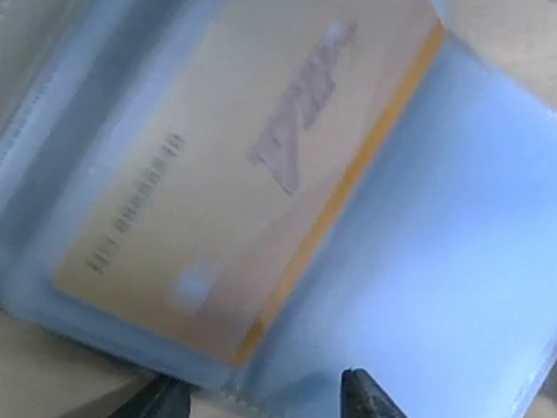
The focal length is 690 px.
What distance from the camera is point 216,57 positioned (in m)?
0.123

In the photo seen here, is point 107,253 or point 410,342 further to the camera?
point 410,342

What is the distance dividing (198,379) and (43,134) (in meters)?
0.054

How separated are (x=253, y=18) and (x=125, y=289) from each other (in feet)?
0.172

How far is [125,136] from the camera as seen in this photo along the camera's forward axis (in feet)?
0.383

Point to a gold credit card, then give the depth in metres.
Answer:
[239, 184], 0.129 metres

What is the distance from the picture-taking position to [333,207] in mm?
144

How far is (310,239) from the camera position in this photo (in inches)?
5.61

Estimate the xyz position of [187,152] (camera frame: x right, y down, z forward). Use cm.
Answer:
(-1.6, -1.0, 12.2)

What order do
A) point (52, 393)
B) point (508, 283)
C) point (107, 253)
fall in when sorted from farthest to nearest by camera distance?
point (508, 283) → point (52, 393) → point (107, 253)

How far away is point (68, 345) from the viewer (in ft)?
0.451

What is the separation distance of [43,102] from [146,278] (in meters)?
0.034

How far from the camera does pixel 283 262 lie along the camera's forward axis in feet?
0.457

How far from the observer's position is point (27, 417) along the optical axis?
0.135 metres

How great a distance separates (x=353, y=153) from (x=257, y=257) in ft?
0.098

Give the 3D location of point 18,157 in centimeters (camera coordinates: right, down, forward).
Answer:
(-4.3, -0.8, 11.8)

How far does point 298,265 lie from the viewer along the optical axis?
142 mm

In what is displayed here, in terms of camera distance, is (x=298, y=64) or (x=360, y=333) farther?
(x=360, y=333)

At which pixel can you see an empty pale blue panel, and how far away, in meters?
[463,253], 0.157 meters
